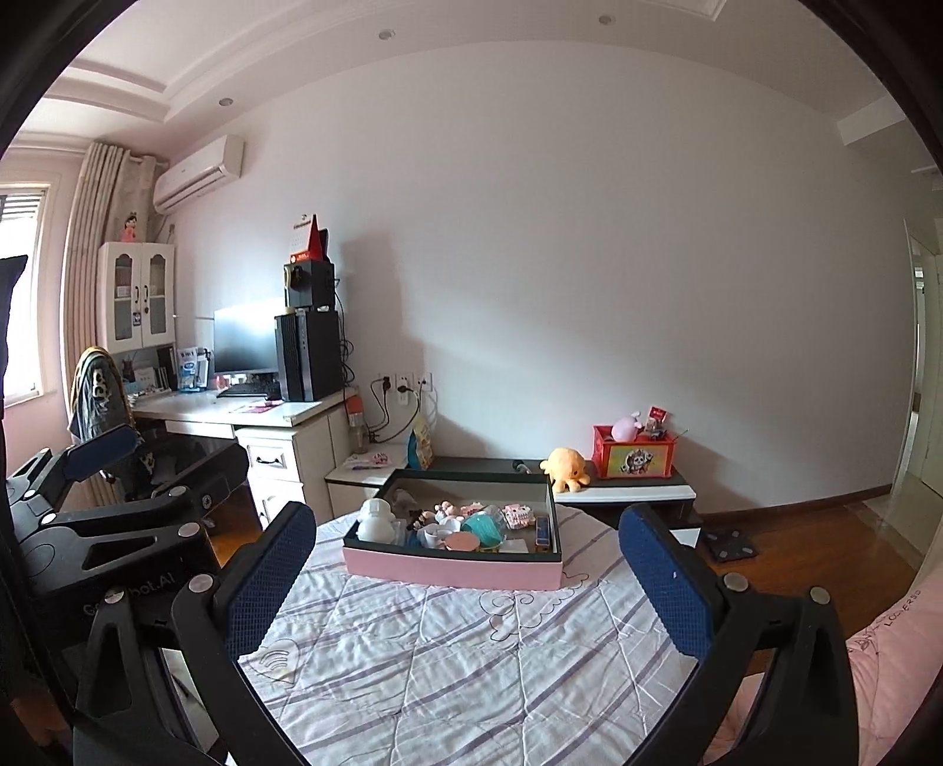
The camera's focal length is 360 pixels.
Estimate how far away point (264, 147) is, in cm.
147.5
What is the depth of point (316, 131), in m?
1.417
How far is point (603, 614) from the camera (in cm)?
33.7
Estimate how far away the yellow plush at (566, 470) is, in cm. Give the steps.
Actual span ~ 18.0 cm
Edges: (554, 449), (578, 491)
Apparent span = sqrt((578 - 554)**2 + (491 - 449)**2) = 48 px
Depth = focal length * actual span / apparent span = 360 * 18.0 / 48 = 135.0 cm
